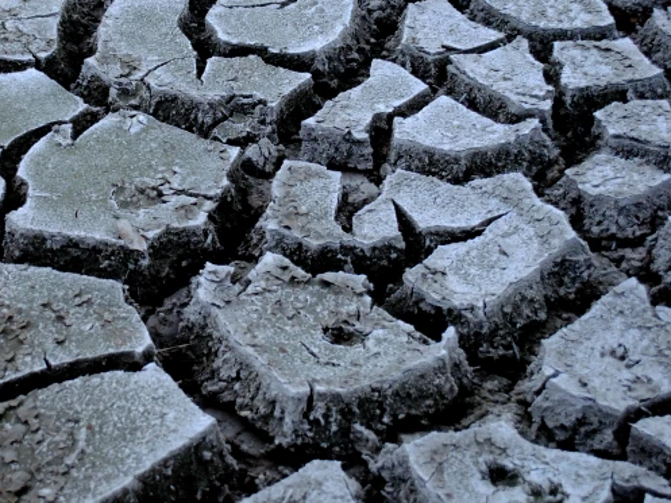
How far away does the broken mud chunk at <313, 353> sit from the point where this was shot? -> 958 mm
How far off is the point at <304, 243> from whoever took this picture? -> 1057 mm
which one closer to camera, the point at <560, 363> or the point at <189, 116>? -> the point at <560, 363>
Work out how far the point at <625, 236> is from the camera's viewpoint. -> 1095 mm
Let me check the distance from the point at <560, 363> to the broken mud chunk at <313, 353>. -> 185 mm
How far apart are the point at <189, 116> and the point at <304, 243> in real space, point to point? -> 213 mm
